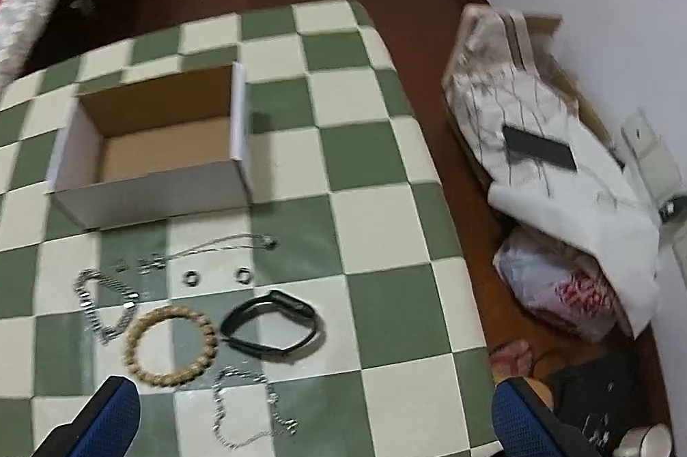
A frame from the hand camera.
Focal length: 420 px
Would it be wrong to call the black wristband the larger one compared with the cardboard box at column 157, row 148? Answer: Yes.
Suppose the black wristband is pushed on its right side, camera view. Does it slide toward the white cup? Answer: No.
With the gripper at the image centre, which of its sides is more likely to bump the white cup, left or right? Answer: Right.
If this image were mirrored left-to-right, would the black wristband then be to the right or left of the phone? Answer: Right.
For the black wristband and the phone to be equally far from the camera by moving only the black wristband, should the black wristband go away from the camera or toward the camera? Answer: Away from the camera.
